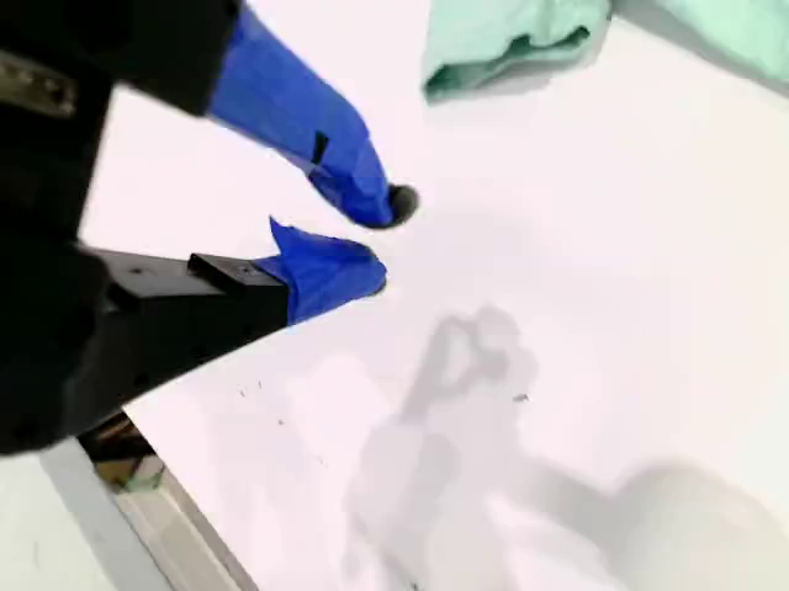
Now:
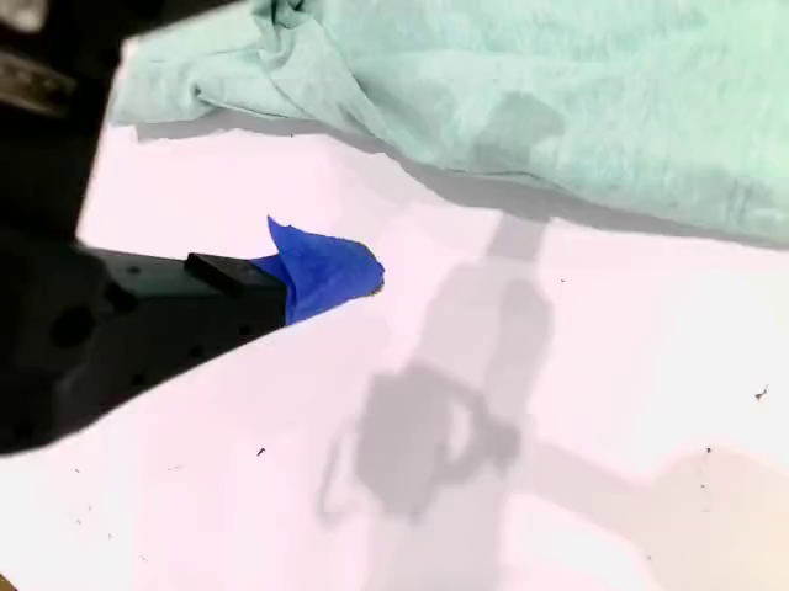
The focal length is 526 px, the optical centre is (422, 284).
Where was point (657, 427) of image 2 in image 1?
out of view
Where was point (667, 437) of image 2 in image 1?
out of view
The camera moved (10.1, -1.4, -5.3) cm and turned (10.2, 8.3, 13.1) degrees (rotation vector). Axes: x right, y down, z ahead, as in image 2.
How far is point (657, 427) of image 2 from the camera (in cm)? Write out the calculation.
Same point in image 1: out of view, so can't triangulate
Depth by eye ≈ 13.8 cm
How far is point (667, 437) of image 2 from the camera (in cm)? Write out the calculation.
Same point in image 1: out of view, so can't triangulate
Depth by eye ≈ 13.6 cm
